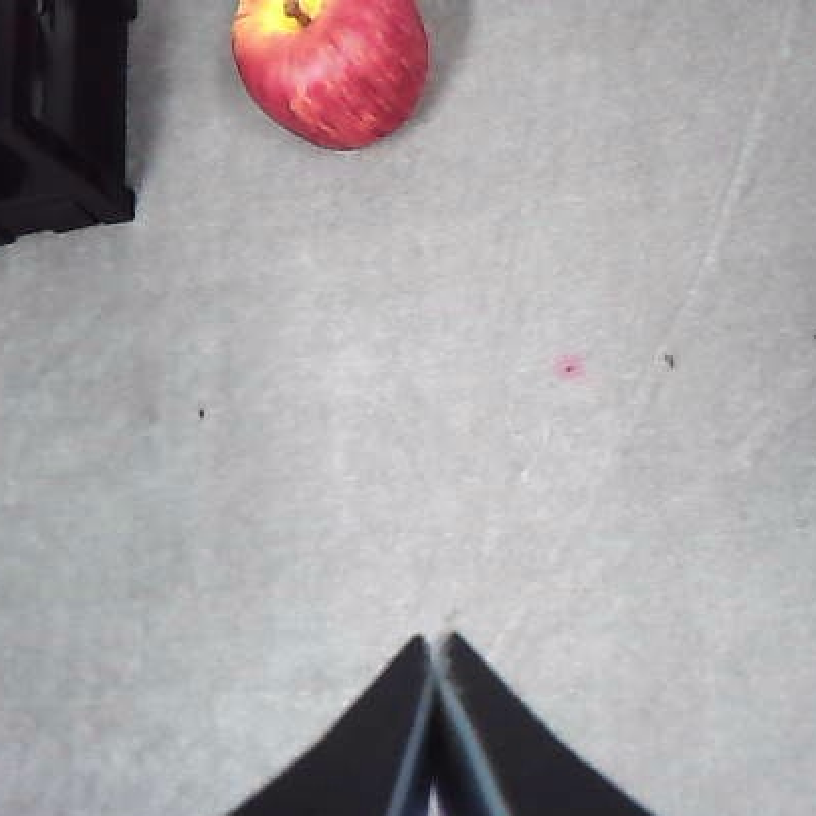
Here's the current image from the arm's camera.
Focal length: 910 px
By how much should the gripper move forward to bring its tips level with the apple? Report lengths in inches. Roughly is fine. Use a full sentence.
Projected onto the approach axis, the distance from the fingertips to the apple comes to 10 inches.
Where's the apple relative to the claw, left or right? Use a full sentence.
To line up with the apple, the gripper must shift left.
